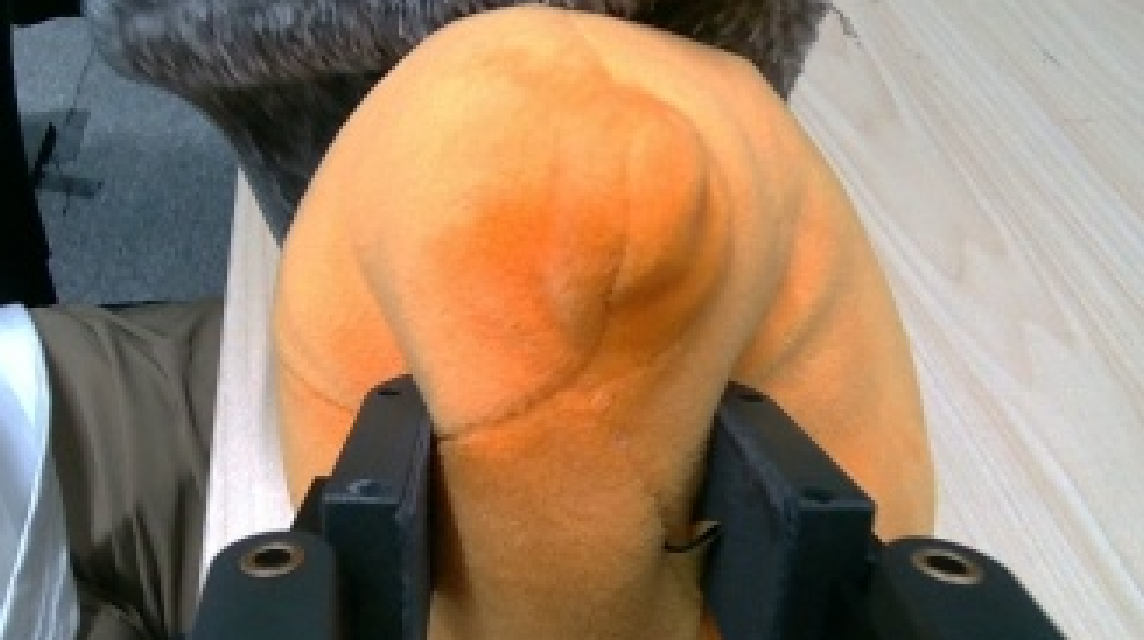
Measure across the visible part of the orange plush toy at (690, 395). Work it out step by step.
True size ≈ 9.9 cm
Endpoints: (281, 423), (913, 381)
Size in the image = sqrt((913 - 281)^2 + (423 - 381)^2) = 633 px
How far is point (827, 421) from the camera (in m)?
0.105
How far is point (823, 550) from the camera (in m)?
0.071
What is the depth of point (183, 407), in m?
0.322
